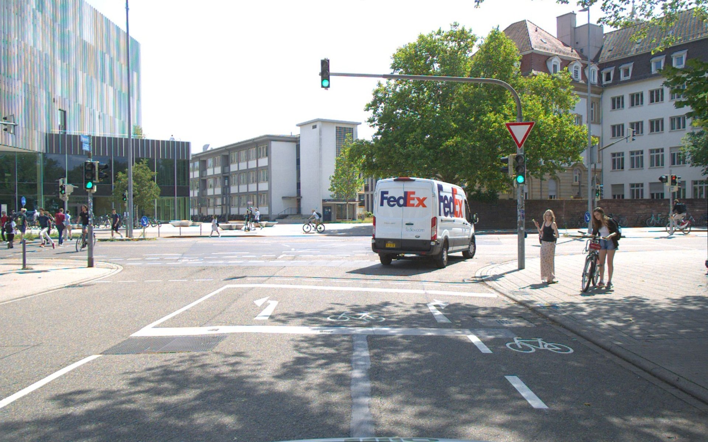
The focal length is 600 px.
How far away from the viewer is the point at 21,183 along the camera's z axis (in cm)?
6642

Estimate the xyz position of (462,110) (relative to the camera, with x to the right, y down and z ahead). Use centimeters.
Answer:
(810, -805, 4700)

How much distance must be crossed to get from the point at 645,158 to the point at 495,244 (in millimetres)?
46258

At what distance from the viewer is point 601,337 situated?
7571 mm

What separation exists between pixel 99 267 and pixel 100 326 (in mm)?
11209

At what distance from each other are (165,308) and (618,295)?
26.4 feet

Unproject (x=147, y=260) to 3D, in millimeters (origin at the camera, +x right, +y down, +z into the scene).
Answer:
(-7643, 1486, 21439)

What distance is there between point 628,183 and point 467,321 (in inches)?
2585

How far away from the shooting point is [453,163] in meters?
43.7

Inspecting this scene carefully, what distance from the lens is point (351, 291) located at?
12.2 m

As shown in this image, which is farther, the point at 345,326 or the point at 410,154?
the point at 410,154

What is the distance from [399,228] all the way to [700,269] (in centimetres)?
766

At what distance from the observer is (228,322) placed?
8632 millimetres

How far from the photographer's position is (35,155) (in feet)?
220

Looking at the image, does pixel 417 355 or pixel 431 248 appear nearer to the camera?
pixel 417 355

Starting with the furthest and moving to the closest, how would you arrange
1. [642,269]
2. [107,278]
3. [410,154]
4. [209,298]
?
1. [410,154]
2. [107,278]
3. [642,269]
4. [209,298]

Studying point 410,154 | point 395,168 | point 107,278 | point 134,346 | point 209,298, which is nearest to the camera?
point 134,346

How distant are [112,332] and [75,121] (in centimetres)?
7531

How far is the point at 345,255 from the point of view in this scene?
2203 centimetres

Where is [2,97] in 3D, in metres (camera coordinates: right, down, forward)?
(-35.81, -11.53, 59.71)

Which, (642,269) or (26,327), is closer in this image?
(26,327)

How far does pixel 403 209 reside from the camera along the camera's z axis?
16959 mm

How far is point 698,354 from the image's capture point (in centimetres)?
650
